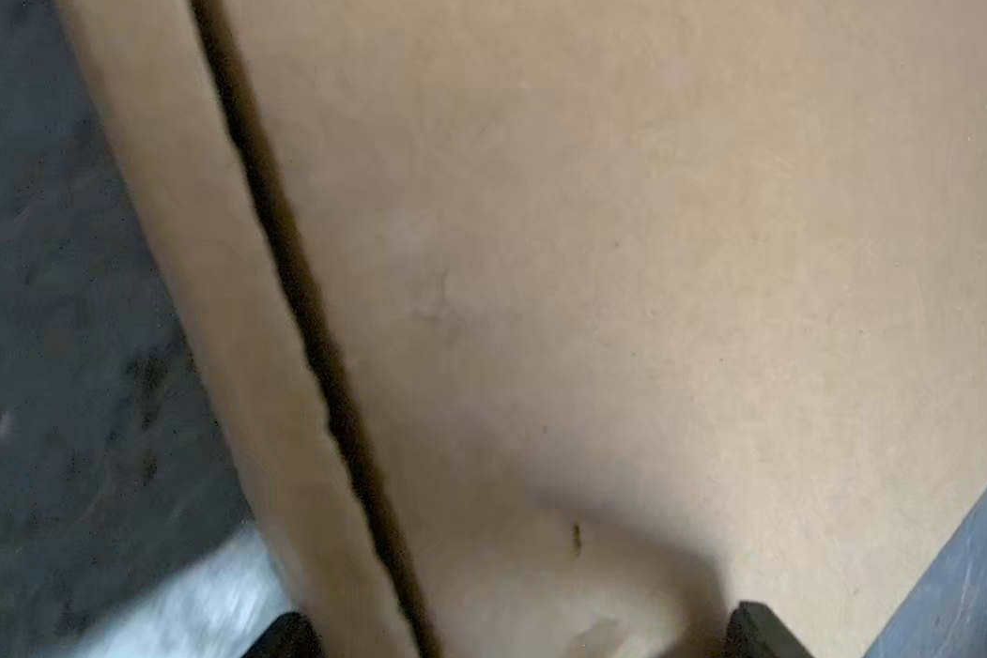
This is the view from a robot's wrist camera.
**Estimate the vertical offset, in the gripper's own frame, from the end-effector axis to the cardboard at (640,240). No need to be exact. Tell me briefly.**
Moving 6 centimetres up aligns it.

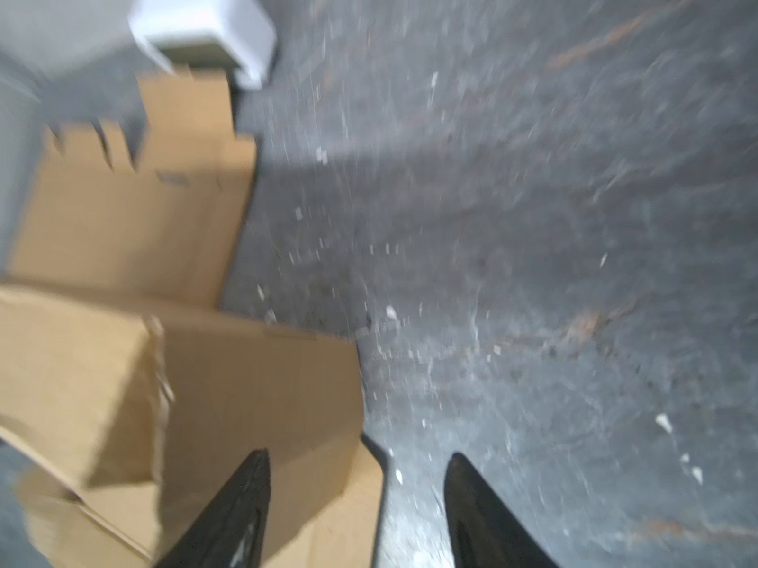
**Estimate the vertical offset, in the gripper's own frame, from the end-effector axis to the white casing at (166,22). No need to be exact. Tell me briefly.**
Moving 16 centimetres up aligns it.

